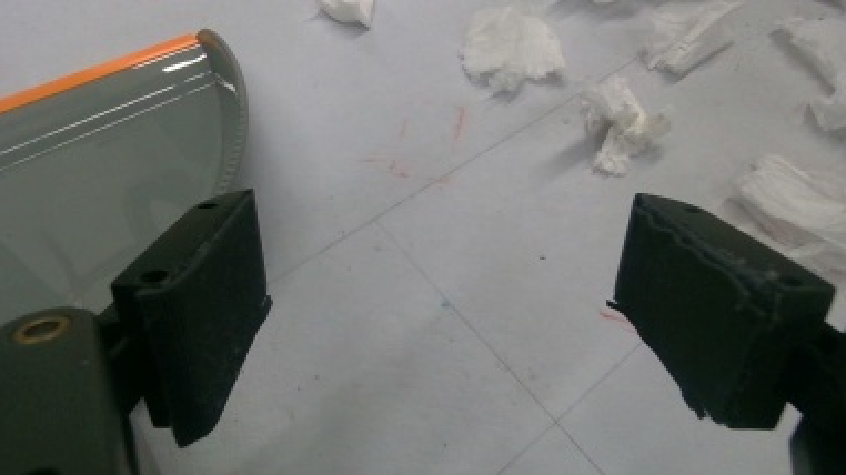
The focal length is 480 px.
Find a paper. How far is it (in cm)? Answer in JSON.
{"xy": [511, 52], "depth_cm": 22.3}
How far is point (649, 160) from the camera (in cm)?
19.6
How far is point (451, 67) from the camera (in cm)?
22.2
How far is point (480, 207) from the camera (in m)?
0.184
